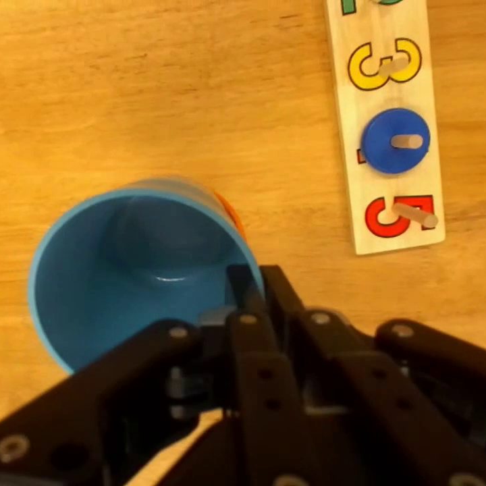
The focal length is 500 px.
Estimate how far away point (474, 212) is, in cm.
31.3
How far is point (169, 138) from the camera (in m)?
0.33
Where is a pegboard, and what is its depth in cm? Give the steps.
Position in the image: (376, 98)
Opposite edges: (339, 128), (435, 117)
Size in the image = √((435 − 339)² + (128 − 117)²) = 97 px
Actual size ≈ 5.6 cm
Depth = focal length × actual size / size in the image = 500 × 5.6 / 97 = 28.9 cm
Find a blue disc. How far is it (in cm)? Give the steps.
Position in the image: (379, 142)
Opposite edges: (395, 108), (395, 174)
Size in the image = 174 − 108 = 66 px
Actual size ≈ 3.9 cm
Depth = focal length × actual size / size in the image = 500 × 3.9 / 66 = 29.5 cm
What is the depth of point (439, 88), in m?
0.30
